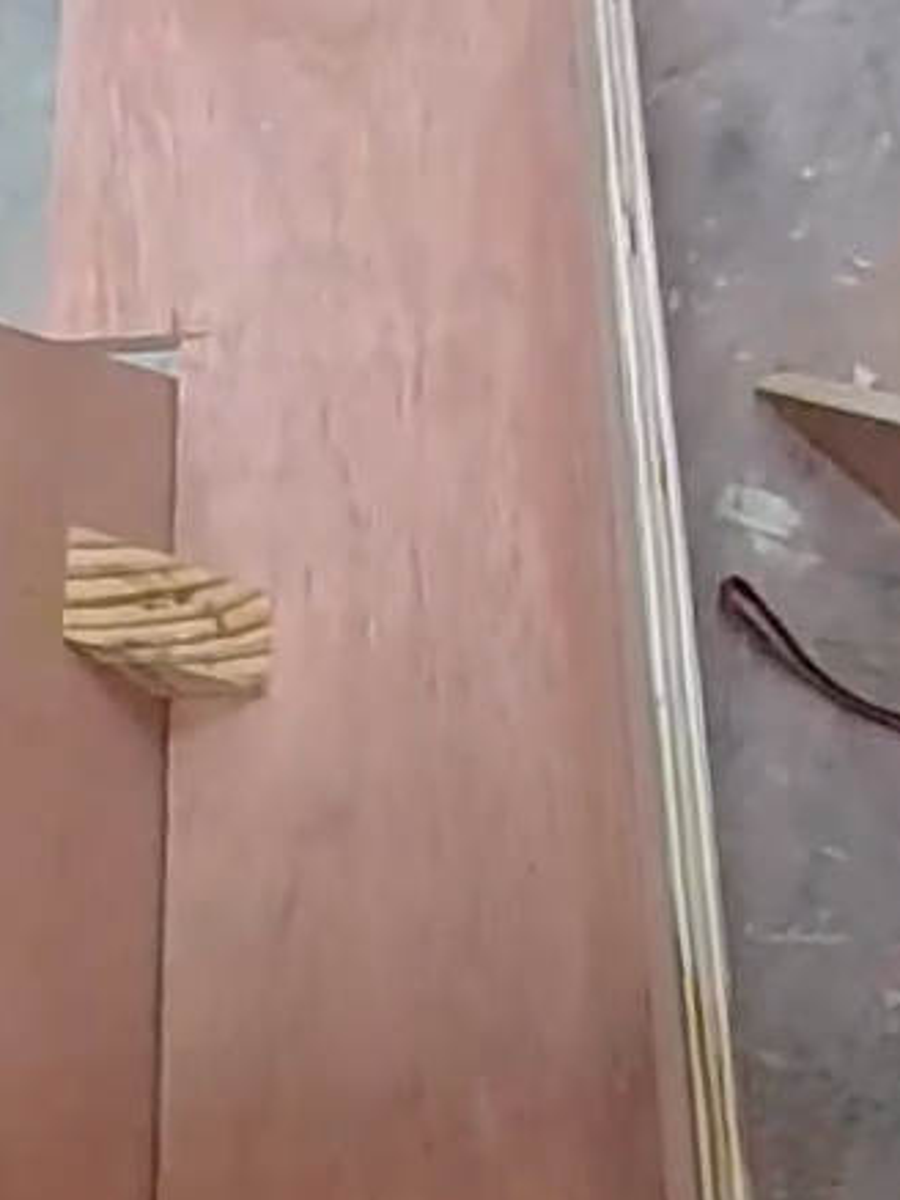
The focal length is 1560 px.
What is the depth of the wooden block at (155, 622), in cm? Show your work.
Edge pixels: (62, 592), (272, 659)
Real size: about 7.3 cm
Apparent size = sqrt((272 - 62)^2 + (659 - 592)^2) = 220 px
Distance from the camera = focal length * real size / apparent size = 1560 * 7.3 / 220 = 51.8 cm
